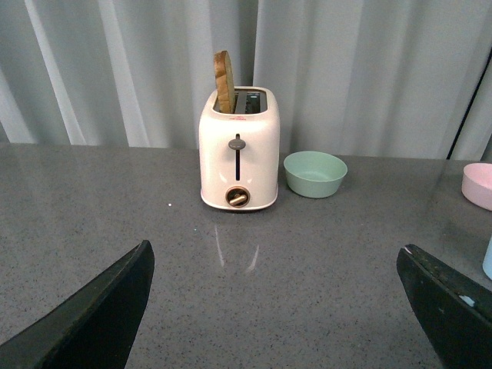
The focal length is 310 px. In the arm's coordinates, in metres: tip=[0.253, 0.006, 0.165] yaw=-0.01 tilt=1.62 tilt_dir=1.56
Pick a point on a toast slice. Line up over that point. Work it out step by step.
Toast slice: at (224, 81)
Going straight down, the gripper lands: below the picture
Error right in the picture ≈ -0.040 m
Error up in the picture ≈ 0.430 m
Picture right, in the arm's axes = (cos(yaw), sin(yaw)) = (cos(-0.01), sin(-0.01)) = (1.000, -0.010)
Picture up, in the arm's axes = (-sin(yaw), cos(yaw)) = (0.010, 1.000)
Move = error right * picture right + error up * picture up = -0.040 * (1.000, -0.010) + 0.430 * (0.010, 1.000) = (-0.036, 0.430) m
New position = tip + move = (0.253, 0.006) + (-0.036, 0.430) = (0.217, 0.436) m
Distance to move = sqrt((-0.036)^2 + 0.430^2) = 0.432 m
Already lined up (within 0.02 m)? 0.432 >= 0.02, so no
